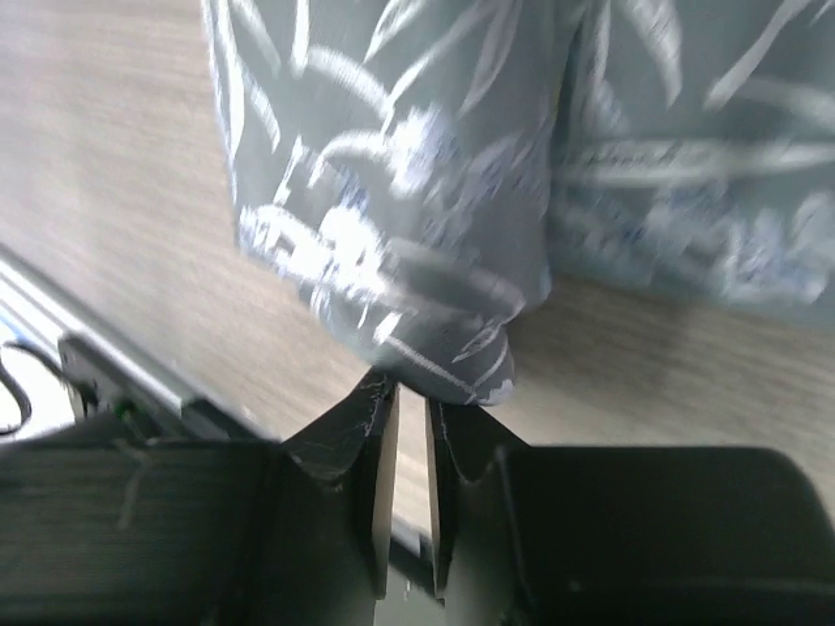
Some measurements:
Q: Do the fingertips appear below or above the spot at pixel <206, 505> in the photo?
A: Above
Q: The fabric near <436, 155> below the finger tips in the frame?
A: No
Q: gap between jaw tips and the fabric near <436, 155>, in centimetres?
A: About 8.0 cm
